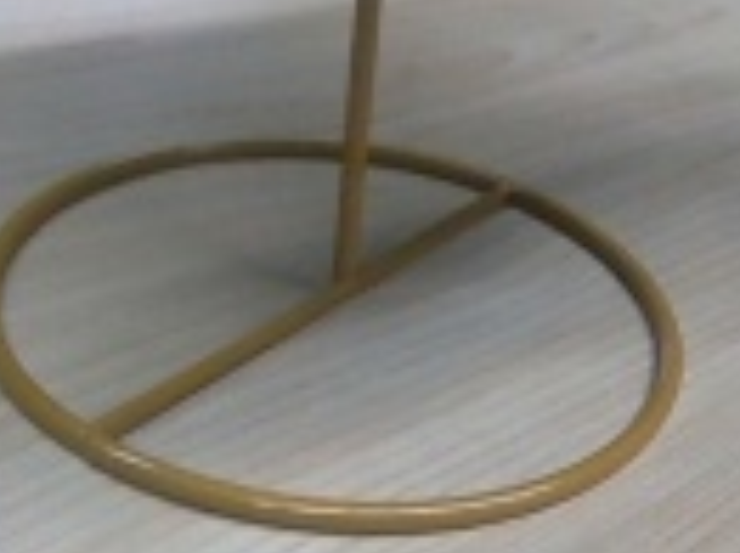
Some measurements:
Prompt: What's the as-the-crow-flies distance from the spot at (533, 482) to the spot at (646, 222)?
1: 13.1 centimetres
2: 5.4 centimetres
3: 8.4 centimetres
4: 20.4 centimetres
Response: 1

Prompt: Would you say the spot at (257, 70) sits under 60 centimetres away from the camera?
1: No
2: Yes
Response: 2

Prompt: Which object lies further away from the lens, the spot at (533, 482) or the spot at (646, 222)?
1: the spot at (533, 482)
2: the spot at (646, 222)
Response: 2

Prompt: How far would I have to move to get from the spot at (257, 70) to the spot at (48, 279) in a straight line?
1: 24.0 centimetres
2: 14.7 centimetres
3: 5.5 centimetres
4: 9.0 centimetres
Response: 2

